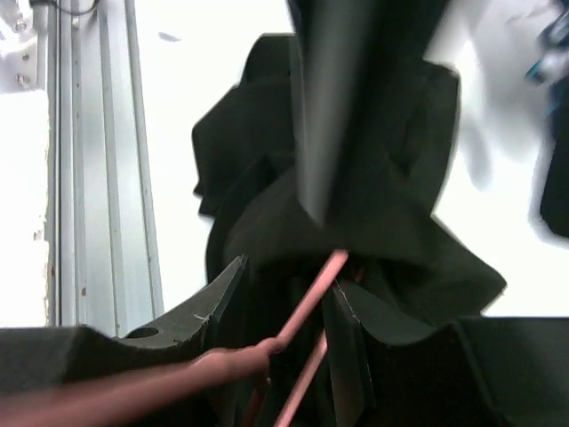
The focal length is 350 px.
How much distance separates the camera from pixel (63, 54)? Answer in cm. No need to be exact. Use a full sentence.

The camera is separated from pixel (63, 54) by 36 cm.

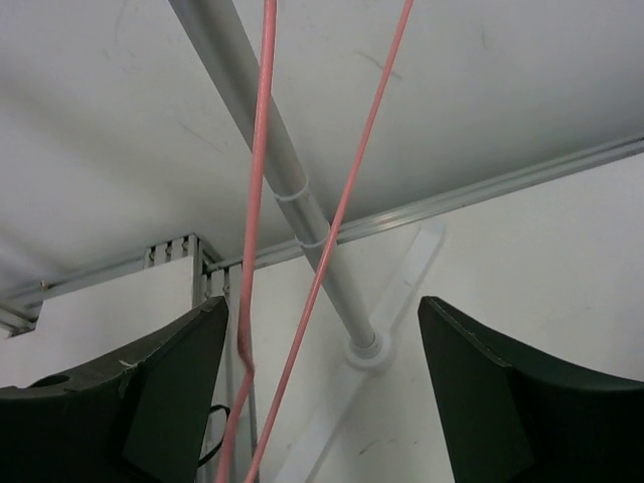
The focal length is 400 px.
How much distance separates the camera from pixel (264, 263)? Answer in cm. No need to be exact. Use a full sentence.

The camera is separated from pixel (264, 263) by 59 cm.

